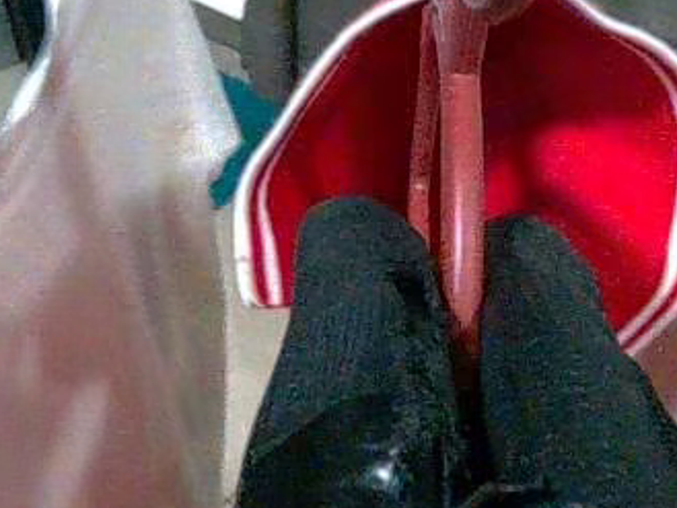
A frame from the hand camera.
Tell me: point (515, 258) or point (418, 467), which is nearer the camera? point (418, 467)
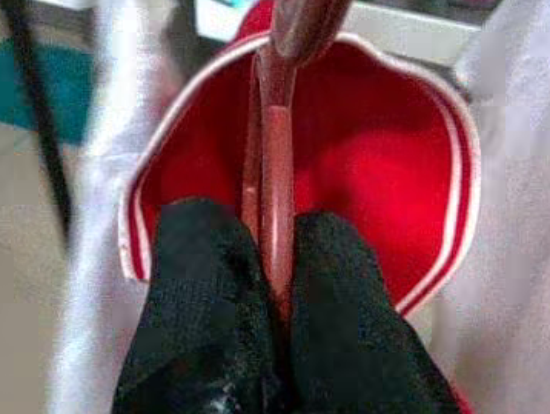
Tell me: point (283, 385) or point (160, 142), which is nearer the camera? point (283, 385)
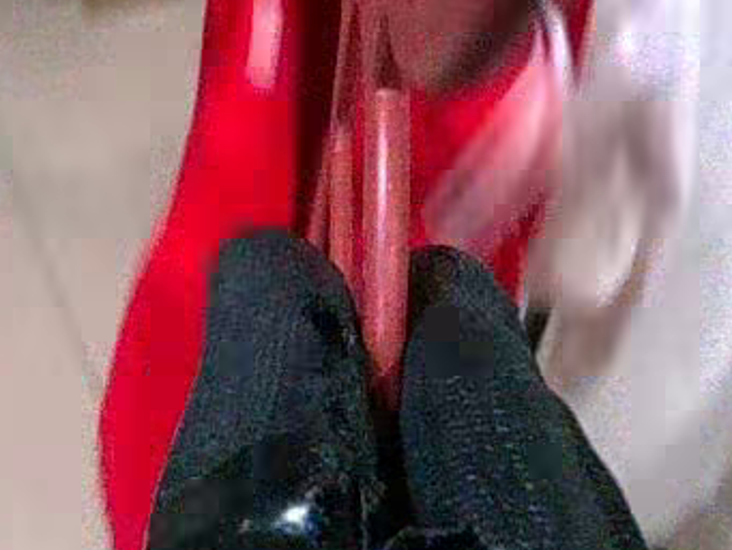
Tell me: point (606, 490) or point (301, 196), which is nearer the camera? point (606, 490)
